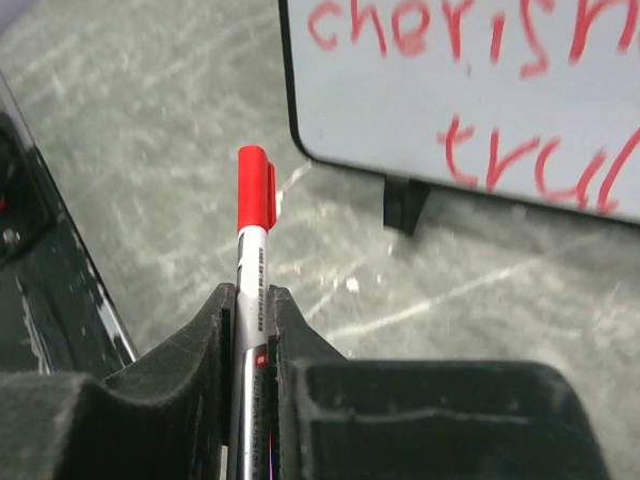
[request] What does the red cap measure across? Answer in inches.
[reply] 0.5
[request] Work out how far the board @ 528,91 is from the letter @ 585,10. Answer in inches.
[reply] 1.3
[request] Would you say the marker or the letter @ 585,10 is farther from the camera?
[reply] letter
